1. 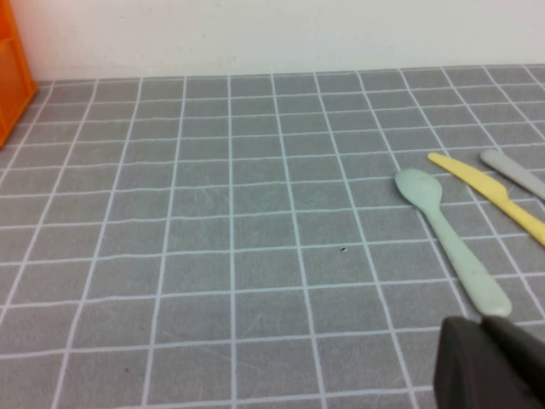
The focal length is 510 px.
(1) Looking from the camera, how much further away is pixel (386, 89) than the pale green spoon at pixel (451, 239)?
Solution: About 18.3 cm further away.
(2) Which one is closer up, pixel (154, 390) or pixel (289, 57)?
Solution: That's pixel (154, 390).
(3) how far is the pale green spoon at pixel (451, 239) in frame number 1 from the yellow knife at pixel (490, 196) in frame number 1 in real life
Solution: Estimated: 6.9 cm.
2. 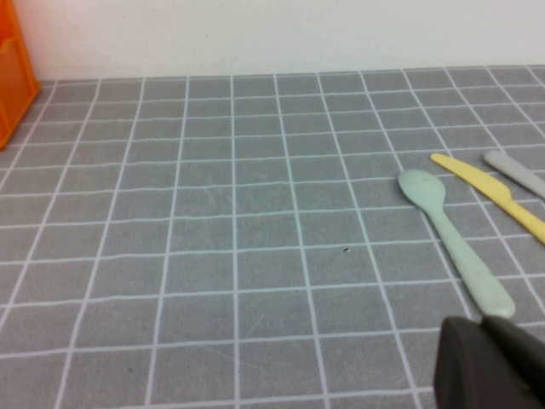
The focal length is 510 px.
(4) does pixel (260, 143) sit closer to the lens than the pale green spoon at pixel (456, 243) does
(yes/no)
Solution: no
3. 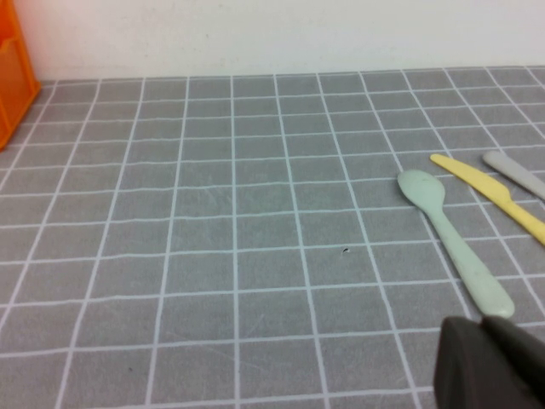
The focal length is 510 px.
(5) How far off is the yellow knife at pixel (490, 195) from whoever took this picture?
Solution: 43.5 cm, roughly.
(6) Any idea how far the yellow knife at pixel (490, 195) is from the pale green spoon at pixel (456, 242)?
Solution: Roughly 7.2 cm.
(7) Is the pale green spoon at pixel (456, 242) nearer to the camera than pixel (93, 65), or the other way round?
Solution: The pale green spoon at pixel (456, 242) is closest.
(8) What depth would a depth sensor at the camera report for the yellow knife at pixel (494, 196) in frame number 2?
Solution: Somewhere near 43.2 cm.
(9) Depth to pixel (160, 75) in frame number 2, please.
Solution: I'd estimate 58.2 cm.
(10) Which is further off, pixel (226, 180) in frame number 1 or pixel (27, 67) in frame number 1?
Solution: Pixel (27, 67) in frame number 1 is further.
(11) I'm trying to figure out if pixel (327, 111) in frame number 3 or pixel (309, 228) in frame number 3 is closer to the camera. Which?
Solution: Pixel (309, 228) in frame number 3 is closer to the camera.
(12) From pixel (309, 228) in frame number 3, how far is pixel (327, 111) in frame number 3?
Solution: The distance is about 18.3 cm.
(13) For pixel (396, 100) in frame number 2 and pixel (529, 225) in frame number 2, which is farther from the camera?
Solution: Pixel (396, 100) in frame number 2, it's more distant.
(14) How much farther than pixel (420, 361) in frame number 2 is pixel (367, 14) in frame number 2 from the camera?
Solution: Estimated 24.5 cm.
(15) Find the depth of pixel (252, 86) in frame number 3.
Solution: Depth: 57.7 cm.
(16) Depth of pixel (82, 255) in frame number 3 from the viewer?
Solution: 37.5 cm or so.
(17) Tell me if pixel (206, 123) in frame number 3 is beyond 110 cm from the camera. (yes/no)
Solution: no
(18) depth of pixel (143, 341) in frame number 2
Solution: It's about 32.0 cm away.
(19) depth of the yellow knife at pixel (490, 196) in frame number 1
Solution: 43.2 cm, roughly.
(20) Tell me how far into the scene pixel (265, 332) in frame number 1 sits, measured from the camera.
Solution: Roughly 32.8 cm from the viewpoint.
